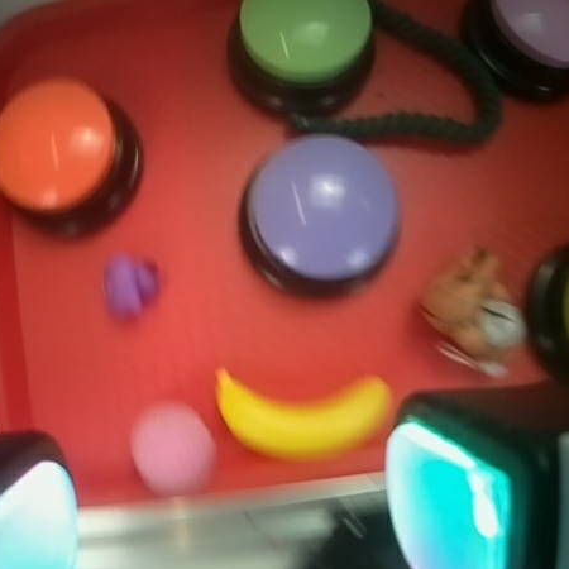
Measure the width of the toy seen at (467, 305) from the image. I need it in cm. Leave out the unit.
3.6
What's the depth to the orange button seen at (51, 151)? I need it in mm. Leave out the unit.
217
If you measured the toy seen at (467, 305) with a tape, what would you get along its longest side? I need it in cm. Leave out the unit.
6.3
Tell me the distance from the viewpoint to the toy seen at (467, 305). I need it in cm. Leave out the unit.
20.4
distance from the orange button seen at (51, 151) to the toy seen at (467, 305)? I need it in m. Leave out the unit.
0.229
